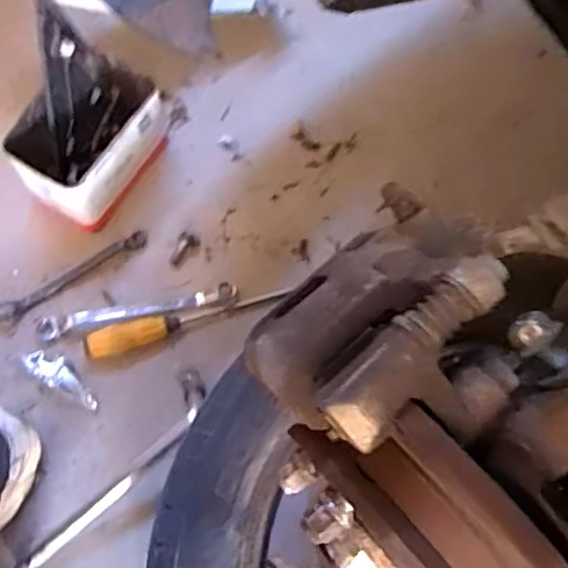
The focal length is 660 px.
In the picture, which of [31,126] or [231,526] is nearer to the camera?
[231,526]

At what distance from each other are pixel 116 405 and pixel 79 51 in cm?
39.7

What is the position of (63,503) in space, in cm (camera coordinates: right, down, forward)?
(-23.1, 23.0, 67.2)

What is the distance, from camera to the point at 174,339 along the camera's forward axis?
0.730 m

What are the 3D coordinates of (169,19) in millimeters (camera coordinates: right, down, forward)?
(-97, -222, 557)

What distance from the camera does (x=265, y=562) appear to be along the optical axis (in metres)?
0.499

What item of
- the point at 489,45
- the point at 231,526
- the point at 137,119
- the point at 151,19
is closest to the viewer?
the point at 231,526

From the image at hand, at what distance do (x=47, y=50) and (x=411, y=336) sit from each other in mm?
603

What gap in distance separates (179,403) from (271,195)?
27.7 centimetres

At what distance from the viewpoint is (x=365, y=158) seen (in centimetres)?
83.9

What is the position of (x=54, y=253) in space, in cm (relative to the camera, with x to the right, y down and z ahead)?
(-28.6, -3.8, 80.6)

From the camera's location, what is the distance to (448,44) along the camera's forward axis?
35.08 inches

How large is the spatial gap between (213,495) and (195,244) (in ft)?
1.129

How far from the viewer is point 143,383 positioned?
718 mm

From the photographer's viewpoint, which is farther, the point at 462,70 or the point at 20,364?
the point at 462,70

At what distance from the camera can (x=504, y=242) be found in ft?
1.059

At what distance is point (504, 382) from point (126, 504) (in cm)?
47.9

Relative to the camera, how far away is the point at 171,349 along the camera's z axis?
2.389 ft

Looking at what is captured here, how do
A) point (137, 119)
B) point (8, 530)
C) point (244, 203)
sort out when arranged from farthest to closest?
point (244, 203) > point (137, 119) > point (8, 530)

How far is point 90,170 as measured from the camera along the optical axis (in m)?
0.694

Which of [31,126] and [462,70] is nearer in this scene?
[31,126]

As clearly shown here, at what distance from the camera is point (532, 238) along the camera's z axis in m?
0.313

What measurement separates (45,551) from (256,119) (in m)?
0.562
